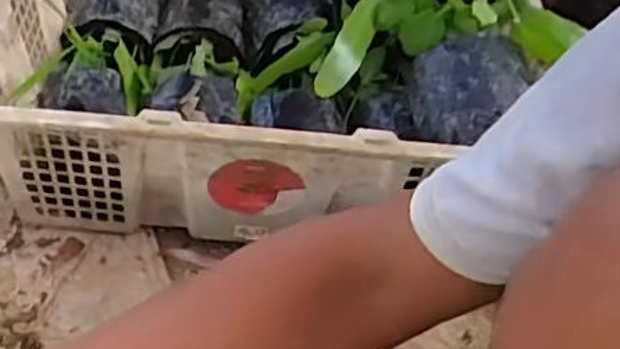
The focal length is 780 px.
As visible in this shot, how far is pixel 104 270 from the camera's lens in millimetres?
664

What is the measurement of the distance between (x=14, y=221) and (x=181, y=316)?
0.976ft

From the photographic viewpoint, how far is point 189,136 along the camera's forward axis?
0.55 metres

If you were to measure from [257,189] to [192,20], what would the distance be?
21.2cm

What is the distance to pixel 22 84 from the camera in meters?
0.62

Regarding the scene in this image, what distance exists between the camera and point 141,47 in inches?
29.16

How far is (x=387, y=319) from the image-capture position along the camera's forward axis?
44.1cm

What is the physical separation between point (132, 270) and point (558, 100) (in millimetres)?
435

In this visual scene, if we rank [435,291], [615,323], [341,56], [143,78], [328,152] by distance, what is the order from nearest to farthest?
[615,323]
[435,291]
[328,152]
[341,56]
[143,78]

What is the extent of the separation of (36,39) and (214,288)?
36.8cm

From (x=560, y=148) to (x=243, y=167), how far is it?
1.036 feet

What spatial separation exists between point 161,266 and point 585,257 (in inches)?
18.83

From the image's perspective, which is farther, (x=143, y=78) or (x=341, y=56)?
(x=143, y=78)

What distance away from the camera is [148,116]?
0.55 meters

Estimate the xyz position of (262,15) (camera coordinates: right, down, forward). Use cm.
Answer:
(-4.8, -15.7, 76.4)

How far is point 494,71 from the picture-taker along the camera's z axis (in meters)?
0.62

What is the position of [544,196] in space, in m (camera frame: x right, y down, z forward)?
(0.095, 0.009, 0.332)

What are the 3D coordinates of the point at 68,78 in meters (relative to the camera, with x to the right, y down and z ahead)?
(-0.212, -0.084, 0.662)

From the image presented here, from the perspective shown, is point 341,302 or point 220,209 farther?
point 220,209

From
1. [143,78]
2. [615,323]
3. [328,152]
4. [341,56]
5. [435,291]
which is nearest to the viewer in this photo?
[615,323]

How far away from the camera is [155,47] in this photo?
731 mm

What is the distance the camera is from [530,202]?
1.124 ft
